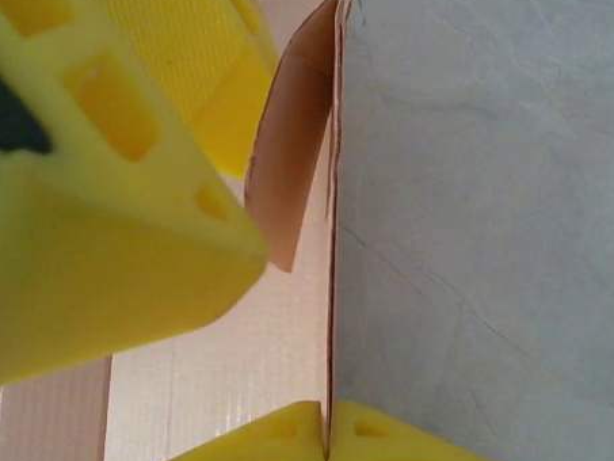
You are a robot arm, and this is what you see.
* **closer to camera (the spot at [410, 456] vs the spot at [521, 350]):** spot at [410, 456]
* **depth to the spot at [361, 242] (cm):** 17.9
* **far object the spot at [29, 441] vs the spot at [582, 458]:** spot at [29, 441]
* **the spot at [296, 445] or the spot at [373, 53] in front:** spot at [296, 445]
